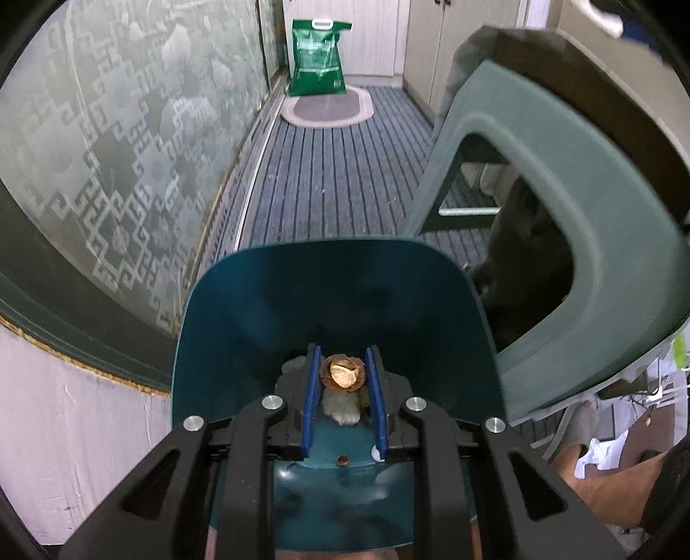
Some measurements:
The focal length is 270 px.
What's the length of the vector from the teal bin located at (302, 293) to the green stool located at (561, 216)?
22.7 cm
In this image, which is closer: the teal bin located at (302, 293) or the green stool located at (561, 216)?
the green stool
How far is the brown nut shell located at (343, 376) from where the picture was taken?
11.7 cm
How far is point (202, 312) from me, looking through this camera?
19.2 cm
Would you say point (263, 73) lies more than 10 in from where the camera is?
yes
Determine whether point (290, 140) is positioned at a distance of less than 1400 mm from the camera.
yes
